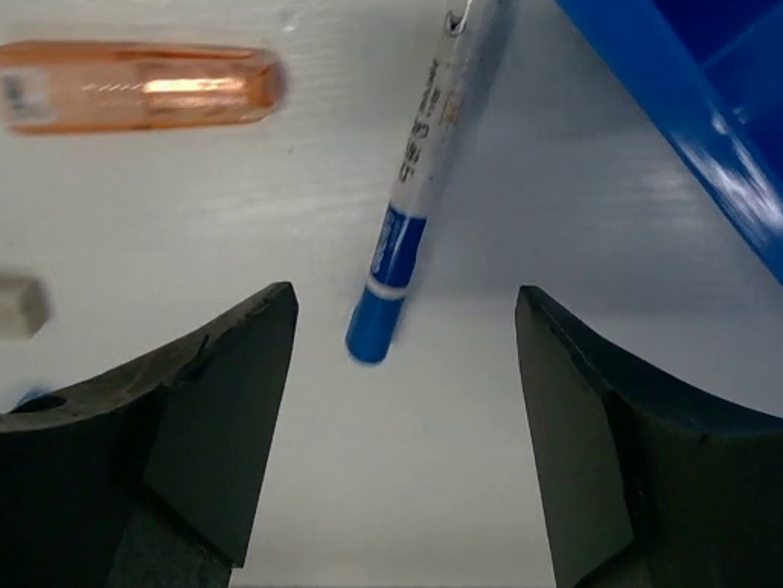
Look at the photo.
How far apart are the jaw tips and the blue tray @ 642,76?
About 7.8 cm
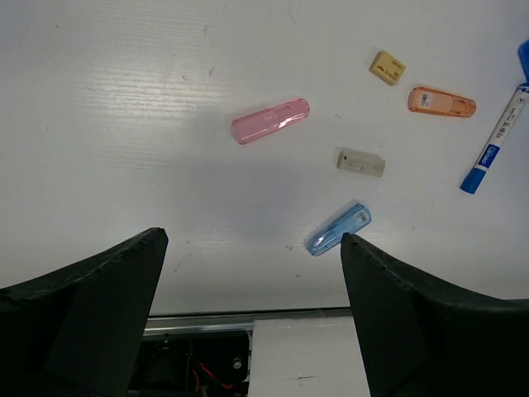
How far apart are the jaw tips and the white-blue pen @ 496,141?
About 39.7 cm
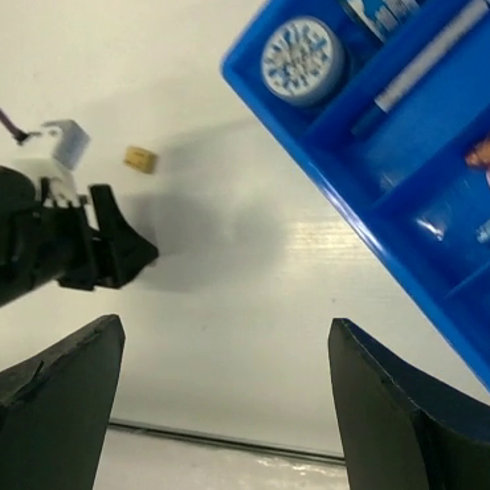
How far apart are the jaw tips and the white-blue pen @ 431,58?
About 34.5 cm
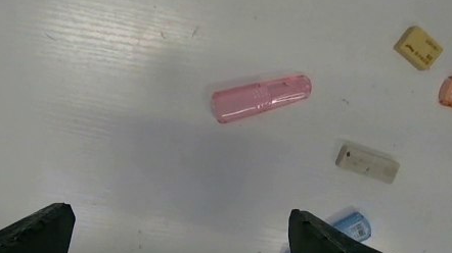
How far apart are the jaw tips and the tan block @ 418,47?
About 29.0 cm
